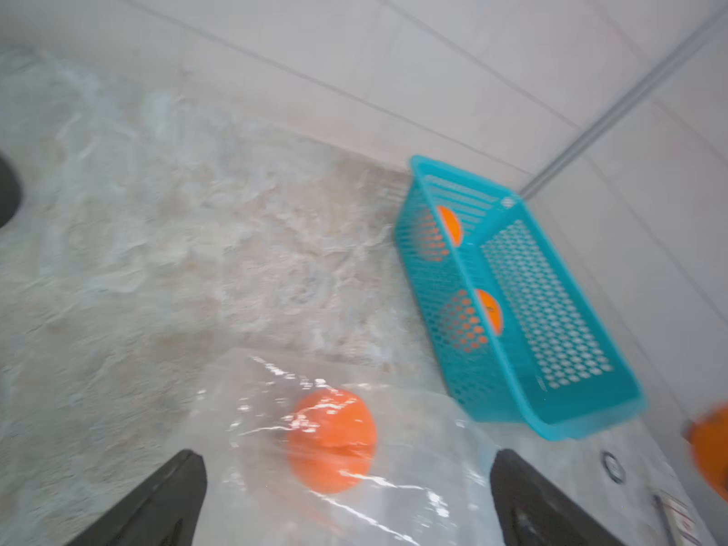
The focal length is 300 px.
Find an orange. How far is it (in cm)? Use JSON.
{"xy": [334, 437], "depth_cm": 23.4}
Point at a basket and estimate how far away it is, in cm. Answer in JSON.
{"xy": [531, 361], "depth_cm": 48.1}
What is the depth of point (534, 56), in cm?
51.5
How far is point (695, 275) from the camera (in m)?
0.545
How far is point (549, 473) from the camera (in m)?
0.381
